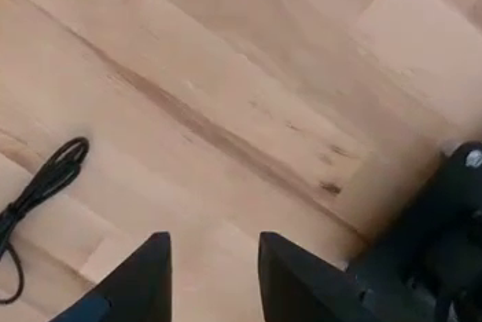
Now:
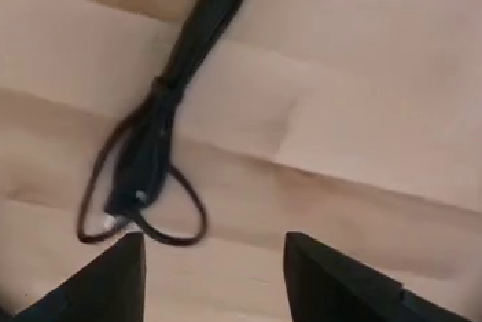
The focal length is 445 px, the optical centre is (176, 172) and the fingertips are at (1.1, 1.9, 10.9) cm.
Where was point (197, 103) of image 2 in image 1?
[41, 222]
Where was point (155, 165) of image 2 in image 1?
out of view
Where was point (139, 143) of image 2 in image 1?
out of view
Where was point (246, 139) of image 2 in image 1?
[67, 253]
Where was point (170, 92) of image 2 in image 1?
[11, 214]
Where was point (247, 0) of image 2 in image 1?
[78, 178]
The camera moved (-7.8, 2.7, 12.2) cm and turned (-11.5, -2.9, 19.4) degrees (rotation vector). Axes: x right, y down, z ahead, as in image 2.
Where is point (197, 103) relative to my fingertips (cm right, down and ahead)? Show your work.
Match in image 1: (41, 222)
Lens distortion: small
With the camera's turn undone = (41, 222) rotated by (11.5, 2.9, -19.4) degrees = (75, 171)
Parallax in x = 75 − 197 = -122 px
Pixels from centre = 75 − 176 = -101 px
Depth = (focal length × move right − pixels from centre × move ahead) / parallax = (445 × (-7.8) − (-101) × 12.2) / (-122) = (-3471 − (-1232.2)) / (-122) = -2238.8 / (-122) = 18.4 cm
Right of the camera = (x − centre x) × depth / focal length = (197 − 176) × 18.4 / 445 = 0.9 cm
Down from the camera = (y − centre y) × depth / focal length = (103 − 172) × 18.4 / 445 = -2.9 cm
Offset = (right, down, depth) − fingertips = (0.9, -2.9, 18.4) − (1.1, 1.9, 10.9) = (-0.2, -4.8, 7.5) cm
Would the fingertips close on that exact spot? no
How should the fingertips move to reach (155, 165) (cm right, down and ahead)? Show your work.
Match in image 1: out of view, so can't triangulate
Depth by eye ≈ 16.5 cm
Right of the camera = (x − centre x) × depth / focal length = (155 − 176) × 16.5 / 445 = -0.8 cm
Down from the camera = (y − centre y) × depth / focal length = (165 − 172) × 16.5 / 445 = -0.3 cm
Offset = (right, down, depth) − fingertips = (-0.8, -0.3, 16.5) − (1.1, 1.9, 10.9) = (-1.9, -2.2, 5.6) cm
Would the fingertips close on that exact spot? no
